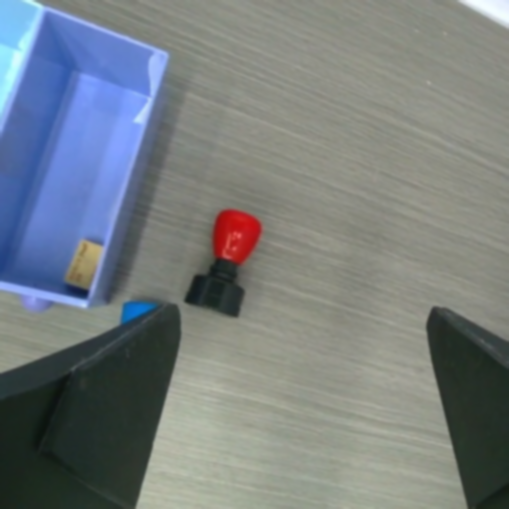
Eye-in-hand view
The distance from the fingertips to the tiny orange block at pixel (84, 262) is 21 cm.
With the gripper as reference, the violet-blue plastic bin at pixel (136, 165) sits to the left.
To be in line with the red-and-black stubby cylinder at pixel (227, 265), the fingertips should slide 6 cm left.
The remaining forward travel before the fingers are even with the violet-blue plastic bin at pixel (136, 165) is 14 cm.
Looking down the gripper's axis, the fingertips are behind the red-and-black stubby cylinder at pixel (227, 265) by 12 cm.
